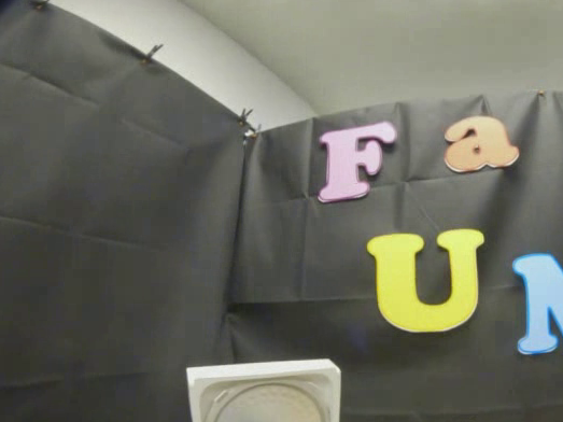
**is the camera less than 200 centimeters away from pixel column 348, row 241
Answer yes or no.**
yes

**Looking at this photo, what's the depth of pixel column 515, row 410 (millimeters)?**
It's 620 millimeters away.

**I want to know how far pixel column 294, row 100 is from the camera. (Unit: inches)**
It's roughly 129.3 inches from the lens.

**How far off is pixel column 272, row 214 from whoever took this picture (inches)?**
Its depth is about 52.9 inches.

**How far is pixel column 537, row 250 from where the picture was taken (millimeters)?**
Estimated at 777 millimeters.

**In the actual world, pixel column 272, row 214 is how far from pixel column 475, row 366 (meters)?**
~0.941 meters

